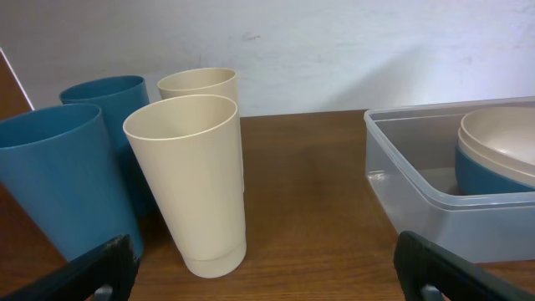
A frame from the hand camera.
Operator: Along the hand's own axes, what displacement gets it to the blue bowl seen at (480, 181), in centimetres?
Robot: Move 23.1 centimetres to the right, 8.5 centimetres down and 17.8 centimetres forward.
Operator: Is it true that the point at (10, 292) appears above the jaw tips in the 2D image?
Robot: No.
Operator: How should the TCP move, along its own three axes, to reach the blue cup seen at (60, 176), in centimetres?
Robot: The hand-frame displacement from the fingertips to the blue cup seen at (60, 176) is 16.2 centimetres to the left, 3.8 centimetres down and 10.9 centimetres forward.
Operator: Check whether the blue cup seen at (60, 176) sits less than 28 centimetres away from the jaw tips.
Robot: Yes.
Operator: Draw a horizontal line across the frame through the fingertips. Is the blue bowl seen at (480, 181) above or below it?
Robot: In the frame, the blue bowl seen at (480, 181) is above the fingertips.
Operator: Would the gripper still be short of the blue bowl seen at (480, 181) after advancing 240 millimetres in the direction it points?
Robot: No.
